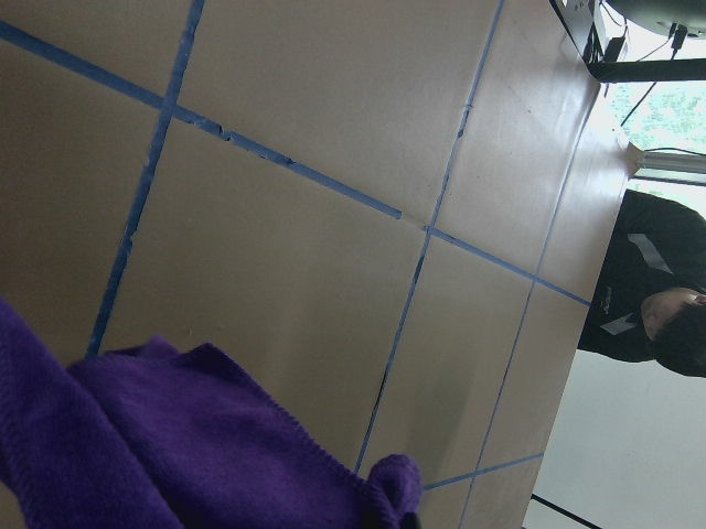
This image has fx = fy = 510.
- farthest of the point at x=23, y=250 and the point at x=536, y=50: The point at x=536, y=50.
- the point at x=201, y=279 depth (from camera): 44 cm.
- the point at x=364, y=160/the point at x=602, y=109 closer to camera: The point at x=364, y=160.
- camera-to-point at x=333, y=337 distance: 59 cm.
- line length the point at x=333, y=337 to the point at x=602, y=109: 83 cm.
- camera range to the point at x=346, y=311: 60 cm.
- distance between the point at x=364, y=160 and the point at x=536, y=50: 42 cm.
- spatial distance the point at x=23, y=250 to the point at x=346, y=311: 34 cm.
